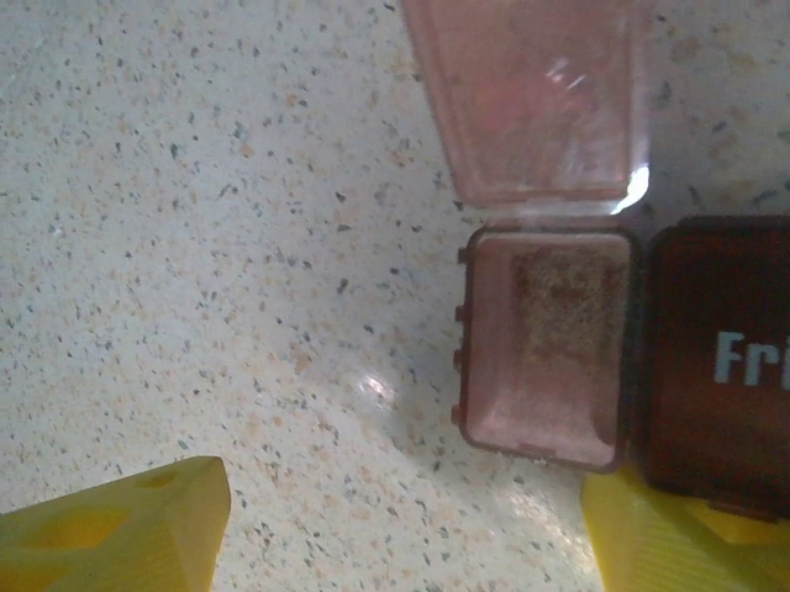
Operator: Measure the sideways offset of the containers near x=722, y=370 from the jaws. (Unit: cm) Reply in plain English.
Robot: Centering the tool tip on the containers near x=722, y=370 calls for a sideways translation of 4.6 cm to the right.
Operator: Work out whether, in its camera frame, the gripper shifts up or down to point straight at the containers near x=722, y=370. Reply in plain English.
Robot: Per the wrist feed, pointing the jaws at the containers near x=722, y=370 needs a move up.
